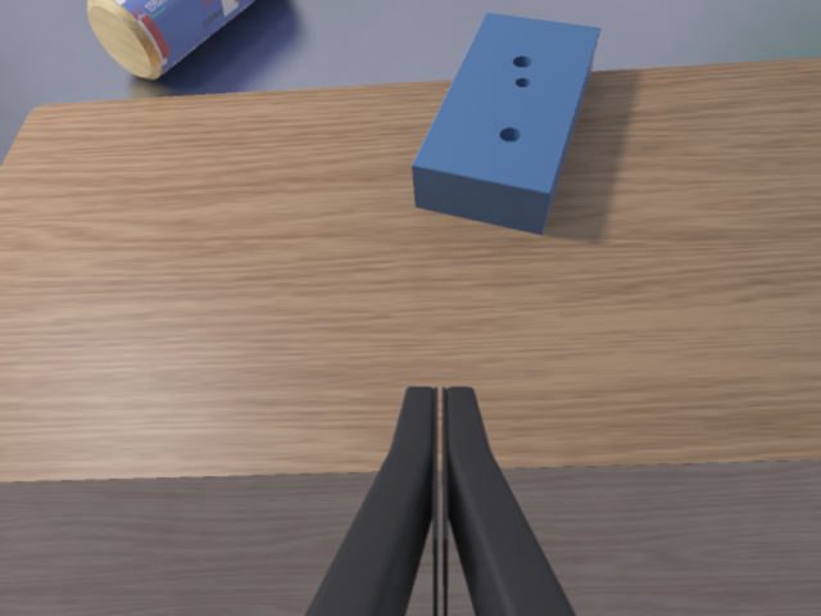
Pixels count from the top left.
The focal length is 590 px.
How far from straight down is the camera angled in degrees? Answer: 33
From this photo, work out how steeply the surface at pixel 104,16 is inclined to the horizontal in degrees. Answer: 89
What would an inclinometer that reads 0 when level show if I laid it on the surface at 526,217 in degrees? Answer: 90
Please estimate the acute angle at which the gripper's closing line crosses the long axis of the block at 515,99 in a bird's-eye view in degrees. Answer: 72
